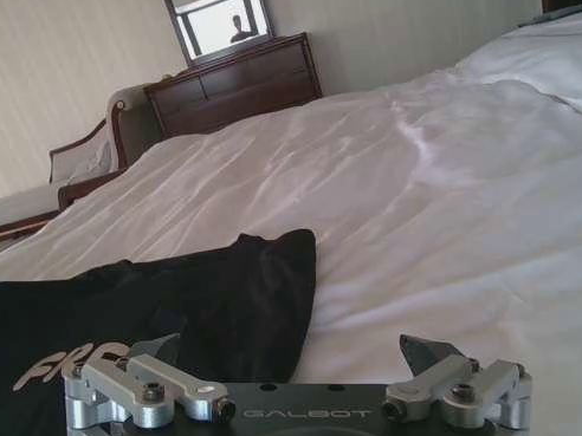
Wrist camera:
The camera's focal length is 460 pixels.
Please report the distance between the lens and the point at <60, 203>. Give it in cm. Approx. 192.2 cm.
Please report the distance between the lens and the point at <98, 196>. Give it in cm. Approx. 114.7 cm.
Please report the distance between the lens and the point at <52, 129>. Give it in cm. Approx. 382.6 cm.
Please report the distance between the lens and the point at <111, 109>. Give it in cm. Approx. 299.3 cm.
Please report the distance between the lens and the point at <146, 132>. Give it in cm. Approx. 337.7 cm.
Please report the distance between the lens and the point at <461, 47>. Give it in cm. Approx. 340.4 cm.
